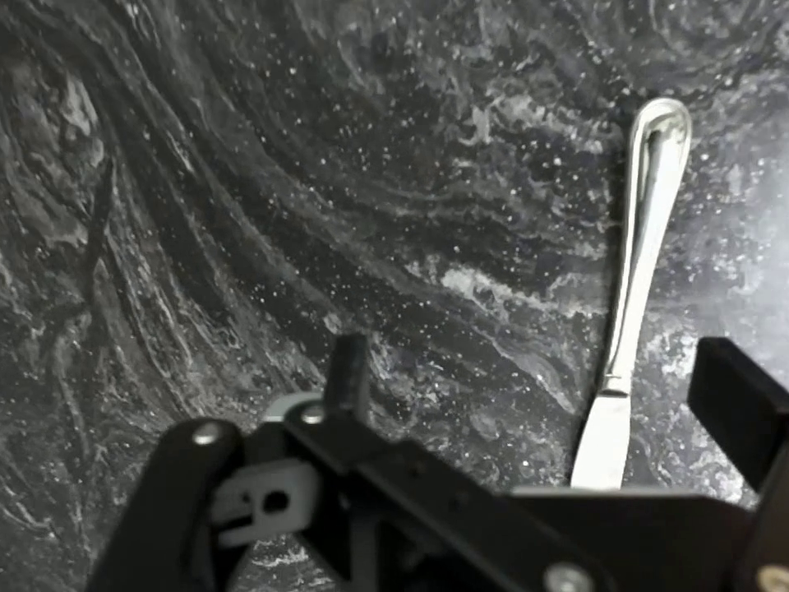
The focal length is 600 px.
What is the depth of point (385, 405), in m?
0.27
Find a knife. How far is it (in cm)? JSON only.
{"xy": [658, 142], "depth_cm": 22.1}
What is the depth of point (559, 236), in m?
0.24
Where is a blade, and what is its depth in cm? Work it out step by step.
Location: (600, 459)
Endpoints: (581, 438), (628, 446)
Span in pixels = √((628 − 581)² + (446 − 438)²) = 48 px
True span ≈ 2.0 cm
Depth = focal length × true span ÷ span in pixels = 600 × 2.0 ÷ 48 = 25.0 cm
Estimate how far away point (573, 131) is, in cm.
22.8
